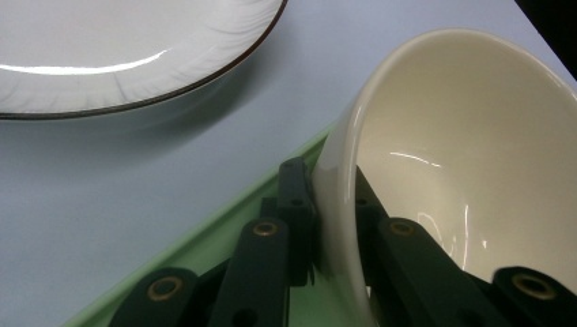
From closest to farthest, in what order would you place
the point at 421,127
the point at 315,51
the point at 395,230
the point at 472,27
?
the point at 395,230, the point at 421,127, the point at 315,51, the point at 472,27

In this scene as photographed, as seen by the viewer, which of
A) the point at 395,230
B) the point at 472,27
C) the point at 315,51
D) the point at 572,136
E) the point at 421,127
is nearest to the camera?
the point at 395,230

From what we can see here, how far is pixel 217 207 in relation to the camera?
114mm

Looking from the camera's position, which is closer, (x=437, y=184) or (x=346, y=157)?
(x=346, y=157)

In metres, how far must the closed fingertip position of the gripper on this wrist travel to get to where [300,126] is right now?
0.036

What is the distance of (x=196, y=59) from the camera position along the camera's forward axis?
114 millimetres

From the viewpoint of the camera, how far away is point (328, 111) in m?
0.147

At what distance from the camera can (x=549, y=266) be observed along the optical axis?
0.098m

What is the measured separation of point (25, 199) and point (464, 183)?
0.164 m

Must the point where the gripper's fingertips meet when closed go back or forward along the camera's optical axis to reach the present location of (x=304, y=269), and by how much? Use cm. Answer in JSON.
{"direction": "back", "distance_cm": 3.7}

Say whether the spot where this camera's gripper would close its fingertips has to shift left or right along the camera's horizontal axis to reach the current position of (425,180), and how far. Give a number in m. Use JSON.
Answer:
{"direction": "right", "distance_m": 0.051}

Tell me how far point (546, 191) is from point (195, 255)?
12.3 centimetres

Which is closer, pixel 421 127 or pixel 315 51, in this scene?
pixel 421 127

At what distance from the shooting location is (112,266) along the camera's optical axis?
0.315 feet

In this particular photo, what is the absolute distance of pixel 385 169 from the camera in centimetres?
12.8

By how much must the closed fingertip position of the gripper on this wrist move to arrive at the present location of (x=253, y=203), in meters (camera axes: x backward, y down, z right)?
(-0.001, 0.009, -0.023)

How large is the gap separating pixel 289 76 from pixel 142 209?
0.087 metres

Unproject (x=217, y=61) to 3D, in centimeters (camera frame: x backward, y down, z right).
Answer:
(-10.7, -3.7, -2.5)

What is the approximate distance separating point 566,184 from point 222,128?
0.409ft

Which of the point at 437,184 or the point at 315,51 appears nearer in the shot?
the point at 437,184

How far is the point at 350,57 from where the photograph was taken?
0.534 ft

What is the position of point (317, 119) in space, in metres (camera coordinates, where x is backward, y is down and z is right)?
(-0.143, -0.021, 0.015)

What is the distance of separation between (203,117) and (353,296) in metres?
0.089

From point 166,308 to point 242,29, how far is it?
4.05 inches

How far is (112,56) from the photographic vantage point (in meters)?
0.109

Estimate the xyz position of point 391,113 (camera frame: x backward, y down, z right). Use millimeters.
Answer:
(-114, -19, 40)

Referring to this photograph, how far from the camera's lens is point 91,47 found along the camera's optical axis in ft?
0.354
